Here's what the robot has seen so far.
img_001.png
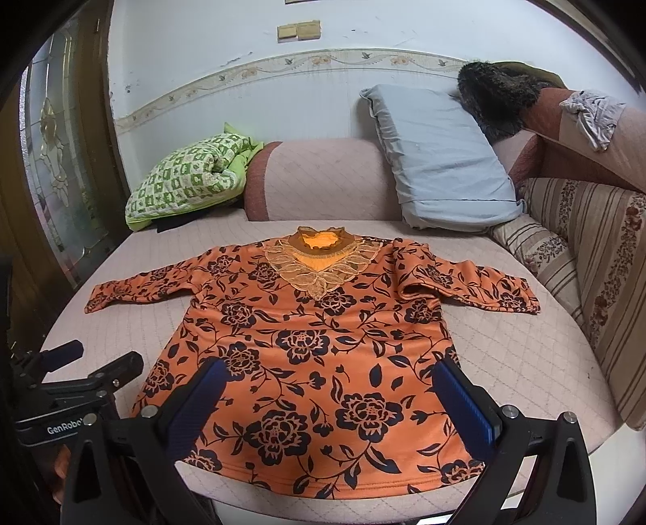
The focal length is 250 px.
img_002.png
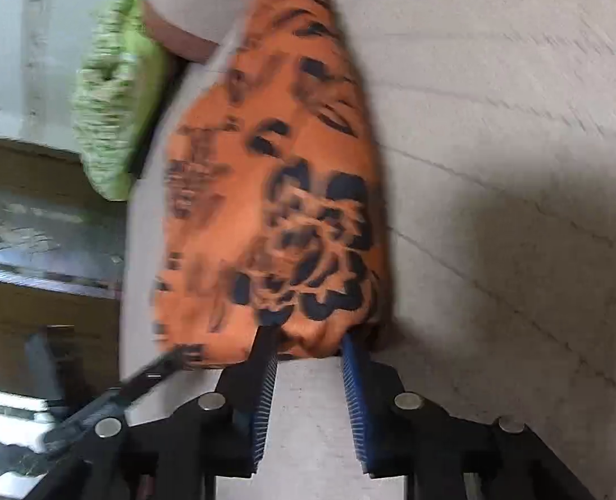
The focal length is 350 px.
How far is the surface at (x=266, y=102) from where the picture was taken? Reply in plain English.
The camera is 7.0 inches from the surface at (x=266, y=102).
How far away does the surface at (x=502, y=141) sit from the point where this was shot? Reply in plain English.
Its depth is about 4.3 inches.
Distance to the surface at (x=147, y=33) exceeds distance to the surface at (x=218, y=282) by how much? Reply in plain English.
The surface at (x=147, y=33) is 14.2 inches farther back.
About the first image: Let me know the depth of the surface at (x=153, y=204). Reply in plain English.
Roughly 25.8 inches from the viewpoint.
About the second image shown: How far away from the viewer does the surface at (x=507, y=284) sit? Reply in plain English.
The camera is 4.1 inches from the surface at (x=507, y=284).
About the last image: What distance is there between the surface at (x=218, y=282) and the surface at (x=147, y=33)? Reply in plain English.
25.4 inches
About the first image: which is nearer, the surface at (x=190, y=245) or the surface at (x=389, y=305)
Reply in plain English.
The surface at (x=389, y=305) is closest.
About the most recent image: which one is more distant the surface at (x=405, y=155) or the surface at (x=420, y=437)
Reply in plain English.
The surface at (x=405, y=155), I'd say.
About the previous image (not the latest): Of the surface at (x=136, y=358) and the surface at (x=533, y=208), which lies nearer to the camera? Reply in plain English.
That would be the surface at (x=136, y=358).
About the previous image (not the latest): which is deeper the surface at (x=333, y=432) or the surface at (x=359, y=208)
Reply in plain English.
The surface at (x=359, y=208) is farther.
